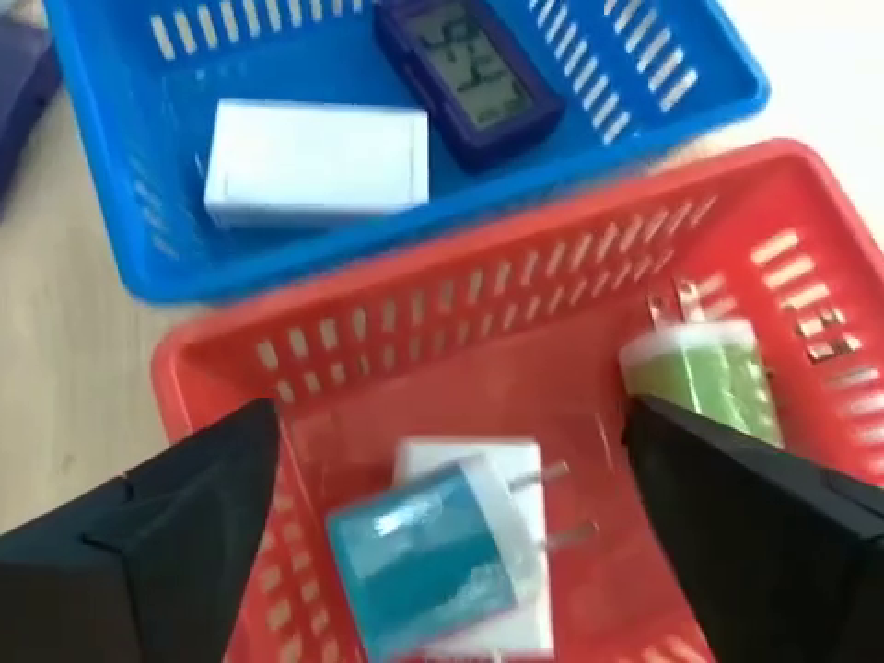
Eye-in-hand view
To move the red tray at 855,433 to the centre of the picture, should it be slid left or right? left
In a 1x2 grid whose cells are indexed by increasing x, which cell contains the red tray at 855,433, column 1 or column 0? column 1
